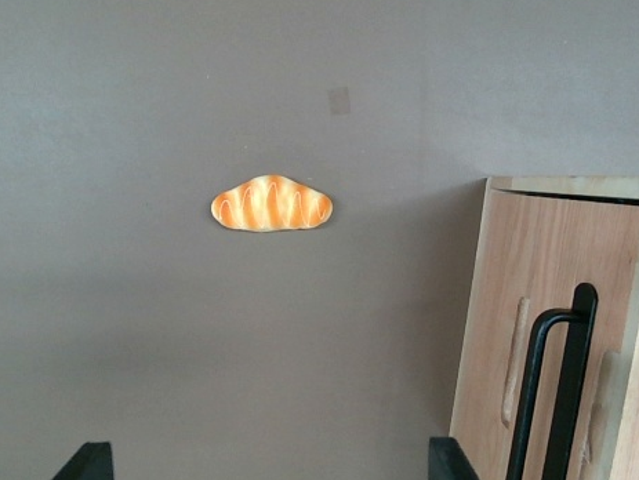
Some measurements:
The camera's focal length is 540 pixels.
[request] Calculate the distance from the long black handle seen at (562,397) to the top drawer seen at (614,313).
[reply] It's about 3.4 in.
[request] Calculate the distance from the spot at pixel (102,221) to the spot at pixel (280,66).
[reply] It's about 10.9 in.
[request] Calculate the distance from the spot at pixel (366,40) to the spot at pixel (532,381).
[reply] It's about 16.1 in.
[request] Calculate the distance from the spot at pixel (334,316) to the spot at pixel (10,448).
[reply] It's about 17.6 in.
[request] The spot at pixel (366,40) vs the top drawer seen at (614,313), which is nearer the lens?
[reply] Going with the top drawer seen at (614,313).
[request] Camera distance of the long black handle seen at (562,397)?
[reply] Roughly 15.4 in.
